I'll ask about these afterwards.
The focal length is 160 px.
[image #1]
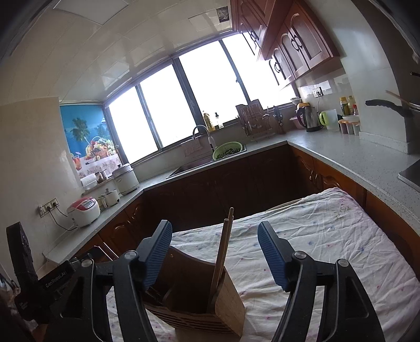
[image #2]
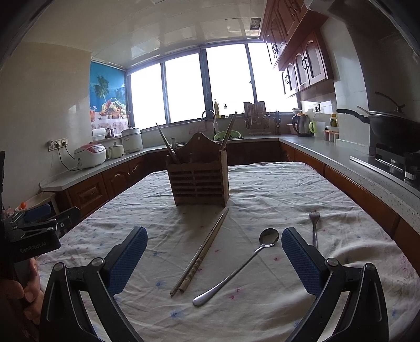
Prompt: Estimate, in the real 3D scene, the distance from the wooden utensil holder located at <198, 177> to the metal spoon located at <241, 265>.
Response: Around 238 millimetres.

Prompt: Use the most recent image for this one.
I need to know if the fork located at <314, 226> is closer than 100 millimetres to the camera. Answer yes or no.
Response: No.

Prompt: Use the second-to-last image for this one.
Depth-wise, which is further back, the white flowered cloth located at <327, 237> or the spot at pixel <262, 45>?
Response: The spot at pixel <262, 45>.

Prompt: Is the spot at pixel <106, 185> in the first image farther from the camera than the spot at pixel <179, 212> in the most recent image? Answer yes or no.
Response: Yes.

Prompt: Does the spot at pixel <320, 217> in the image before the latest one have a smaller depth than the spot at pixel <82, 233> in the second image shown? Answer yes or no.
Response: No.

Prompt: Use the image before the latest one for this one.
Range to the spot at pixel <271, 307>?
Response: Around 210 millimetres.

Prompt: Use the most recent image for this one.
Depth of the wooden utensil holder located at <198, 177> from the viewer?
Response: Around 395 millimetres.

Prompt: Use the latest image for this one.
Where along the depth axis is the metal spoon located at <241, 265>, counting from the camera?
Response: Around 214 millimetres.

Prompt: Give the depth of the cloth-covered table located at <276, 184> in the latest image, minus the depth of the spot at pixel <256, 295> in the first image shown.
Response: 242 millimetres.

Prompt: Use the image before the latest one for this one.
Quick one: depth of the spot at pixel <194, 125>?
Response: Around 2013 millimetres.

